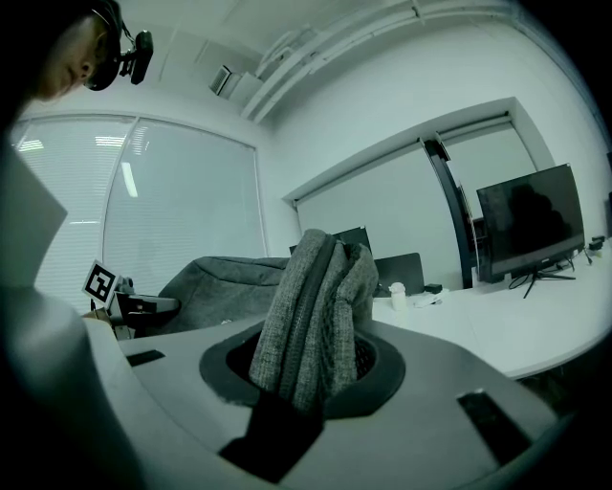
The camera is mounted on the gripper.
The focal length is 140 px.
Query: Length of the straight line joining point (301,142) and point (225,221)?
1) 1024 mm
2) 726 mm
Result: 1
Query: Work out whether point (345,301) or point (402,126) is the more distant one.
1) point (402,126)
2) point (345,301)
Result: 1
Query: Measure point (402,126) to point (345,301), straight line.
1) 4019 mm
2) 2150 mm
3) 1151 mm
Result: 3
Query: Depth estimate for point (387,296), please.
1) 793 mm
2) 1358 mm
Result: 1
Query: From where this photo was taken, how far away is point (225,221)?
1) 374 mm
2) 1645 mm
3) 1004 mm
4) 613 mm
Result: 3
Query: Does the camera see point (301,142) from a shorter distance than point (422,133)?
1) Yes
2) No
Result: 2
Query: Estimate how far from the lens point (314,188) is.
1) 2043 mm
2) 1321 mm
Result: 2
